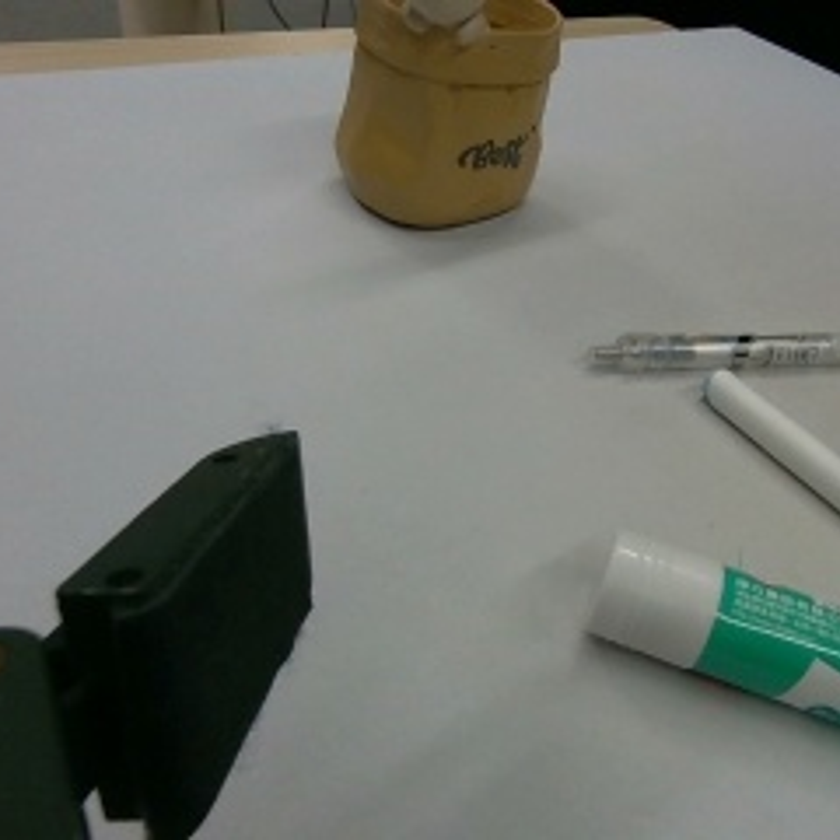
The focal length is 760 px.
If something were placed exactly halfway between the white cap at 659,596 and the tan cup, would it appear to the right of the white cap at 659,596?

no

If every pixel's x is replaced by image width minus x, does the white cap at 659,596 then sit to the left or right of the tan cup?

left

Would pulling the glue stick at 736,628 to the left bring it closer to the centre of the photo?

yes

